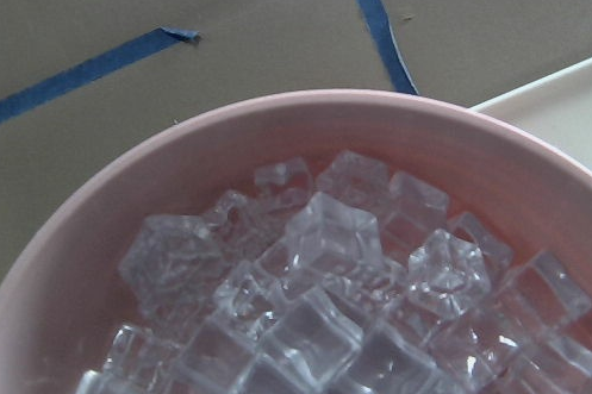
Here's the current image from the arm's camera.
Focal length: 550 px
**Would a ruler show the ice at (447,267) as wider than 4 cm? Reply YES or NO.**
NO

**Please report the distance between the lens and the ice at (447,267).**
17.3 cm

